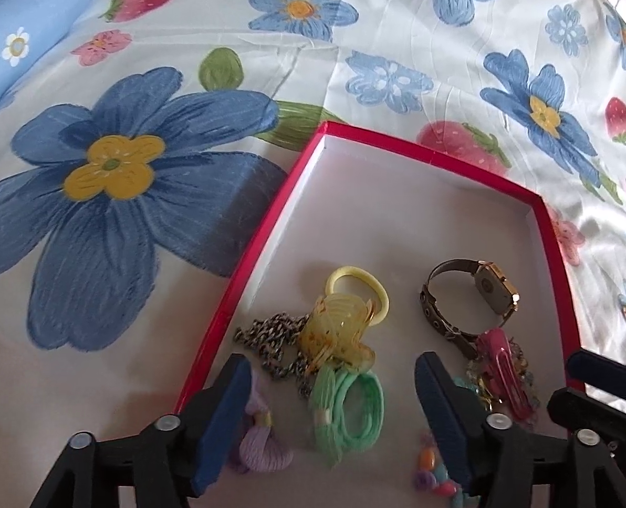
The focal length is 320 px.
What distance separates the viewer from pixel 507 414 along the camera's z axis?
0.464 feet

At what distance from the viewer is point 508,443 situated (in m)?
0.058

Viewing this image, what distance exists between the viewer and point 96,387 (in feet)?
0.409

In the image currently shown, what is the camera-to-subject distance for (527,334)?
0.184 metres

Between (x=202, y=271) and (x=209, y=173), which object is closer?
(x=202, y=271)

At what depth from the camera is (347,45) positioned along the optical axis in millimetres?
358

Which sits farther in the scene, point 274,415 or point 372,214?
point 372,214

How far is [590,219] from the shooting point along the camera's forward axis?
0.953 ft

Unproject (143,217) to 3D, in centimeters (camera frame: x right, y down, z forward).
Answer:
(-10.9, -2.5, 18.9)

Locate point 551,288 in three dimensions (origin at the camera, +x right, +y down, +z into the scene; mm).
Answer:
(181, 23, 199)

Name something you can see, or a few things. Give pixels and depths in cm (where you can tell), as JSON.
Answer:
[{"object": "green hair tie", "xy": [349, 410]}, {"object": "chain", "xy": [270, 331]}, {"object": "red-rimmed box", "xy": [254, 284], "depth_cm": 18.3}, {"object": "purple scrunchie", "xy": [265, 447], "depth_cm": 12.3}]

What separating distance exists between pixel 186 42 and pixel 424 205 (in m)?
0.325

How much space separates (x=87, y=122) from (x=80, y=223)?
122 millimetres

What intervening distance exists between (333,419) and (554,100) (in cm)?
64.6

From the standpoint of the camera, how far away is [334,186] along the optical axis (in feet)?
0.807

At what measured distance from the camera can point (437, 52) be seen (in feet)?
1.290

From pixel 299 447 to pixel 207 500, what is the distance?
5.2 centimetres

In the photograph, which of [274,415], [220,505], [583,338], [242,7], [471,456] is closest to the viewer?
[471,456]
